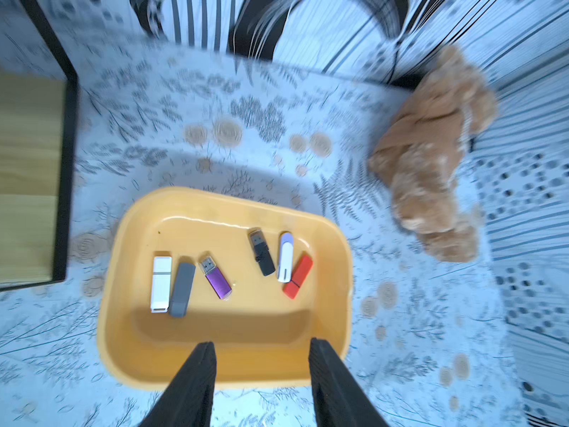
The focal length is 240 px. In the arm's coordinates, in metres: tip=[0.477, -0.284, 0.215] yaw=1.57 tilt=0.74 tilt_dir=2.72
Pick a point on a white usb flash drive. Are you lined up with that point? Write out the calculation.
White usb flash drive: pixel (163, 261)
Where the gripper would land, going straight down: (196, 294)
Gap right in the image ≈ -0.038 m
Gap up in the image ≈ 0.034 m
Image right, in the arm's axes = (cos(yaw), sin(yaw)) = (cos(1.57), sin(1.57)) = (0.001, 1.000)
Image up, in the arm's axes = (-sin(yaw), cos(yaw)) = (-1.000, 0.001)
Move = gap right × image right + gap up × image up = -0.038 × (0.001, 1.000) + 0.034 × (-1.000, 0.001) = (-0.034, -0.038) m
Goal = tip + move = (0.477, -0.284) + (-0.034, -0.038) = (0.443, -0.322) m
Length of the move = √((-0.034)² + (-0.038)²) = 0.051 m
Lined up (within 0.02 m)? 0.051 ≥ 0.02, so no
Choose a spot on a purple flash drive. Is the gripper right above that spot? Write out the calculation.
Purple flash drive: pixel (213, 273)
Where the gripper would land, going straight down: (196, 294)
Gap right in the image ≈ 0.017 m
Gap up in the image ≈ 0.022 m
Image right, in the arm's axes = (cos(yaw), sin(yaw)) = (cos(1.57), sin(1.57)) = (0.001, 1.000)
Image up, in the arm's axes = (-sin(yaw), cos(yaw)) = (-1.000, 0.001)
Move = gap right × image right + gap up × image up = 0.017 × (0.001, 1.000) + 0.022 × (-1.000, 0.001) = (-0.022, 0.017) m
Goal = tip + move = (0.477, -0.284) + (-0.022, 0.017) = (0.455, -0.267) m
Length of the move = √((-0.022)² + 0.017²) = 0.028 m
Lined up (within 0.02 m)? 0.028 ≥ 0.02, so no
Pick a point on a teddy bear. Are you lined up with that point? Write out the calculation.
Teddy bear: pixel (447, 110)
Where the gripper would land, going straight down: (196, 294)
Gap right in the image ≈ 0.338 m
Gap up in the image ≈ 0.238 m
Image right, in the arm's axes = (cos(yaw), sin(yaw)) = (cos(1.57), sin(1.57)) = (0.001, 1.000)
Image up, in the arm's axes = (-sin(yaw), cos(yaw)) = (-1.000, 0.001)
Move = gap right × image right + gap up × image up = 0.338 × (0.001, 1.000) + 0.238 × (-1.000, 0.001) = (-0.238, 0.338) m
Goal = tip + move = (0.477, -0.284) + (-0.238, 0.338) = (0.239, 0.054) m
Length of the move = √((-0.238)² + 0.338²) = 0.413 m
Lined up (within 0.02 m)? 0.413 ≥ 0.02, so no
